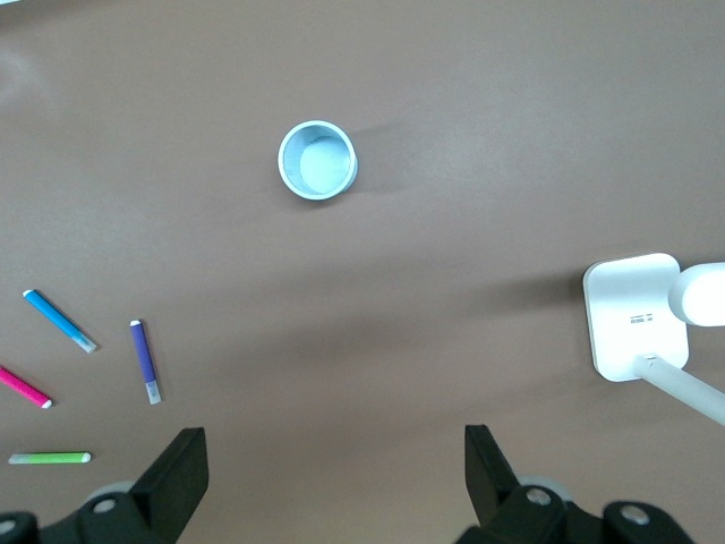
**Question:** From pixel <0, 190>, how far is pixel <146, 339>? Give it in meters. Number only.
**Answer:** 0.308

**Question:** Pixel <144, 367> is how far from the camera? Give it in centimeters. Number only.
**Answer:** 66.1

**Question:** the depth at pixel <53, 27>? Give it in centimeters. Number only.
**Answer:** 60.6

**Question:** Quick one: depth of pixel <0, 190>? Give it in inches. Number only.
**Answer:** 25.5

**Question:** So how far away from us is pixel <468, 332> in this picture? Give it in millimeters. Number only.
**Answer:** 623

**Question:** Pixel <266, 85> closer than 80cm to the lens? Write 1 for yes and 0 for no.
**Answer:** 1

